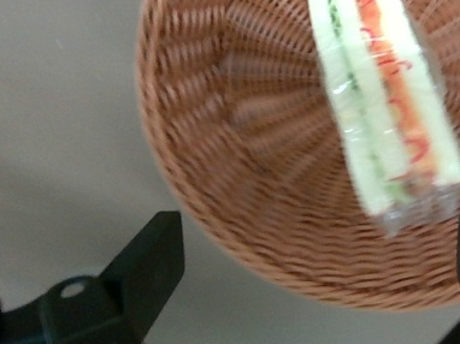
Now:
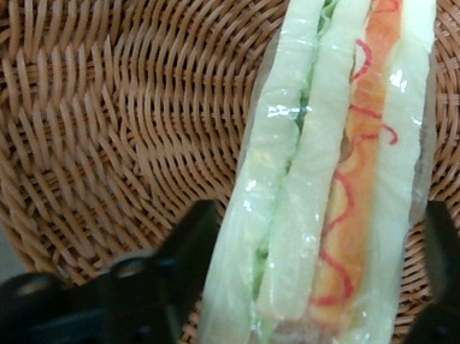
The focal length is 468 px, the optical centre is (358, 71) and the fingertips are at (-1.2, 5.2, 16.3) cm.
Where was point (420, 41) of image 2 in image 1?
[394, 8]
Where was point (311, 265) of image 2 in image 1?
[401, 147]
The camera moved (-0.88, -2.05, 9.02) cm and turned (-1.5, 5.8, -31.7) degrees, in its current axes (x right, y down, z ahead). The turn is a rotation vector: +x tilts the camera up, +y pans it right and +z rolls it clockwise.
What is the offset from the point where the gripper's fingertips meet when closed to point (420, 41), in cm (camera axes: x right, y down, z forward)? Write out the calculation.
In image 1: (394, 8)
Lens distortion: small
Without the rotation = (394, 8) rotated by (1.5, -5.8, 31.7) degrees = (380, 12)
Disparity in x = 380 - 420 = -40 px
Pixels from centre = 380 - 358 = 22 px
Depth = (focal length × move right - pixels from centre × move ahead) / disparity = (468 × (-0.88) - 22 × 9.02) / (-40) = (-411.84 - 198.44) / (-40) = -610.28 / (-40) = 15.3 cm
Right of the camera = (x - centre x) × depth / focal length = (420 - 358) × 15.3 / 468 = 2.0 cm
Down from the camera = (y - centre y) × depth / focal length = (41 - 71) × 15.3 / 468 = -1.0 cm
From the fingertips = (right, down, depth) - fingertips = (2.0, -1.0, 15.3) - (-1.2, 5.2, 16.3) = (3.2, -6.2, -1.0) cm
Between the fingers? no
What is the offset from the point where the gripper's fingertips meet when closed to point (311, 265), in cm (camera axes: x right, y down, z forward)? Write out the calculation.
In image 1: (401, 147)
Lens distortion: small
Without the rotation = (401, 147) rotated by (1.5, -5.8, 31.7) degrees = (313, 134)
Disparity in y = 134 - 265 = -131 px
Pixels from centre = 134 - 71 = 63 px
Depth = (focal length × move down - pixels from centre × move ahead) / disparity = (468 × (-2.05) - 63 × 9.02) / (-131) = (-959.4 - 568.26) / (-131) = -1527.66 / (-131) = 11.7 cm
Right of the camera = (x - centre x) × depth / focal length = (311 - 358) × 11.7 / 468 = -1.2 cm
Down from the camera = (y - centre y) × depth / focal length = (265 - 71) × 11.7 / 468 = 4.8 cm
From the fingertips = (right, down, depth) - fingertips = (-1.2, 4.8, 11.7) - (-1.2, 5.2, 16.3) = (0.0, -0.4, -4.6) cm
Between the fingers? maybe
